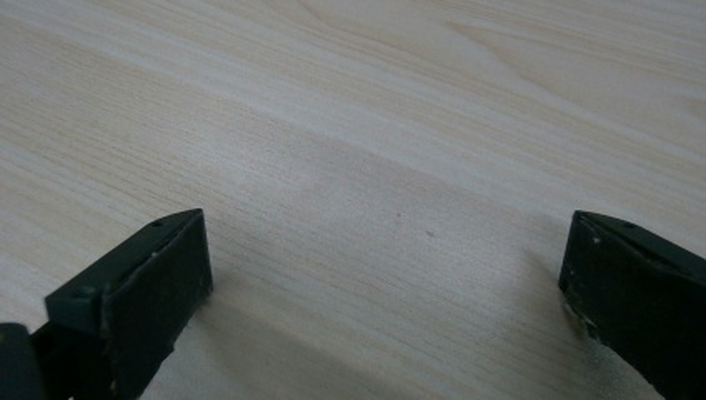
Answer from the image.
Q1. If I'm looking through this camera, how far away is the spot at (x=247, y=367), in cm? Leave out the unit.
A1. 8.9

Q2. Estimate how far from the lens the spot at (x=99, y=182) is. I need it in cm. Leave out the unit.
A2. 11.3

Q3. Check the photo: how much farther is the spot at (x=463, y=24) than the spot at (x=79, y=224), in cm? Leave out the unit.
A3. 3.8

